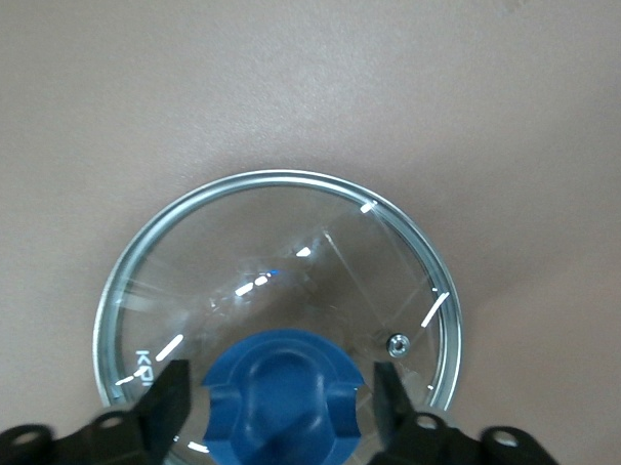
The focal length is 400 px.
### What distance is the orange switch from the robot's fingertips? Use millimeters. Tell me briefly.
I can't see the orange switch here.

